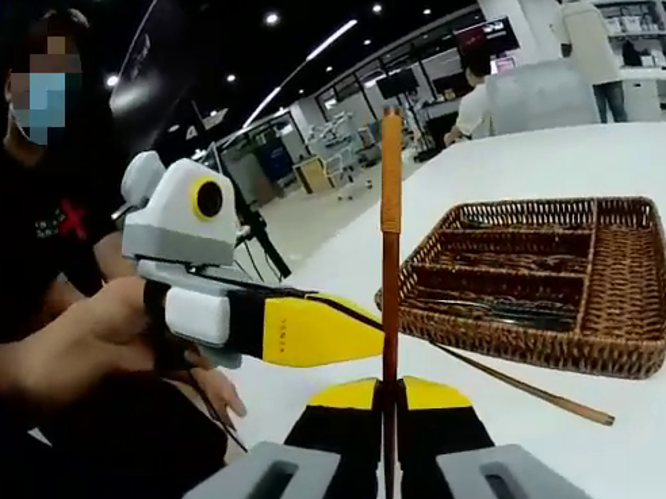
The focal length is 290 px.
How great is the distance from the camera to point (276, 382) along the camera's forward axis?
406 millimetres

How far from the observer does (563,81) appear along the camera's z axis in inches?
24.66

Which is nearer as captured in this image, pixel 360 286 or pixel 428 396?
pixel 428 396

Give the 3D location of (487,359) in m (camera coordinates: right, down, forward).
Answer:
(0.160, 0.118, 0.254)

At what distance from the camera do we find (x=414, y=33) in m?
3.877

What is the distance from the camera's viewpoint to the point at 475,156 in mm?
823

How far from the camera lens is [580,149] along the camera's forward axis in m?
0.501

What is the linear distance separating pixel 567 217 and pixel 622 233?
9.4 cm

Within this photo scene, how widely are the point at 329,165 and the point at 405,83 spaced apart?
65.62 inches

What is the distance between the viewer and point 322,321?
116 mm

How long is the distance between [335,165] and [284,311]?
433.2 centimetres

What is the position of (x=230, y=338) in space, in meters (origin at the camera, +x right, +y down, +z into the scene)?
(-0.048, 0.040, 0.120)

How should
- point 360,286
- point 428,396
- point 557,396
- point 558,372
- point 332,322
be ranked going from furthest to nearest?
point 360,286, point 558,372, point 557,396, point 332,322, point 428,396

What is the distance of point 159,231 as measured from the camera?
145 millimetres

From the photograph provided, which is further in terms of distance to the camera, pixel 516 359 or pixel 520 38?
pixel 520 38

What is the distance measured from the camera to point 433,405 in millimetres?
82

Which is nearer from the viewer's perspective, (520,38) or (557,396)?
(557,396)

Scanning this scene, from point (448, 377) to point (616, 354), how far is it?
0.176 meters

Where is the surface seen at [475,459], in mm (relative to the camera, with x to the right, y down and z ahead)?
(34, 55, 52)

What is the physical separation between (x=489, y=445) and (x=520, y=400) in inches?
8.05

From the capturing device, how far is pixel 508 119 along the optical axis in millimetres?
859

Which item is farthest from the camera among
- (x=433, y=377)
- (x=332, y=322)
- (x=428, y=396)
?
(x=433, y=377)

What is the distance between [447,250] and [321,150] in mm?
4434
